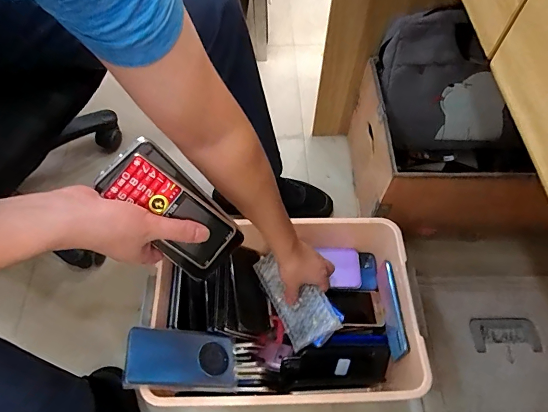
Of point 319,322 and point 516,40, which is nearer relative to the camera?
point 516,40

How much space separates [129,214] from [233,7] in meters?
0.314

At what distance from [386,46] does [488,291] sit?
529mm

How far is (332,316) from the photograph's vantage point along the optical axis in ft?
2.015

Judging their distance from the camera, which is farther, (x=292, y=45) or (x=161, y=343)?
(x=292, y=45)

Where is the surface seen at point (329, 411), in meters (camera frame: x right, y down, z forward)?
(0.095, 0.351, 0.648)

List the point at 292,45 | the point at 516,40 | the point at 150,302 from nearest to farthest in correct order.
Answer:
1. the point at 516,40
2. the point at 150,302
3. the point at 292,45

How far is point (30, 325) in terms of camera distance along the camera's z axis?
29.72 inches

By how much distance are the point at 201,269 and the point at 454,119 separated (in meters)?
0.667

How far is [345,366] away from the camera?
24.71 inches

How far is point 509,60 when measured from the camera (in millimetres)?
194

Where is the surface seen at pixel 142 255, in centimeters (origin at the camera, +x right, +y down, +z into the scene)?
(-13.3, 5.0, 38.5)

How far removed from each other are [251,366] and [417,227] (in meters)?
0.451

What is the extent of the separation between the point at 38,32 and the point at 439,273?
2.679 ft

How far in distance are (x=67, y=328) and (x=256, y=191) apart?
23.13 inches

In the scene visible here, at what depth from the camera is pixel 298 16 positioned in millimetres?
1517

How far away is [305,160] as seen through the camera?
3.169 ft

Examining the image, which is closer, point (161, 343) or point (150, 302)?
point (161, 343)

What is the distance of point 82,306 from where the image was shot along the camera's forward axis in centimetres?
80.3

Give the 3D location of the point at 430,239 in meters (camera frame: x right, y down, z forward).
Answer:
(0.354, 0.077, 0.858)

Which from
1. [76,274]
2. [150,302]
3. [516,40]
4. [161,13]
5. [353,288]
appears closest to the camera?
[516,40]

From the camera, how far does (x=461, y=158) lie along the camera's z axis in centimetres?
84.8

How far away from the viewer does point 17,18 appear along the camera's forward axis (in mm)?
465
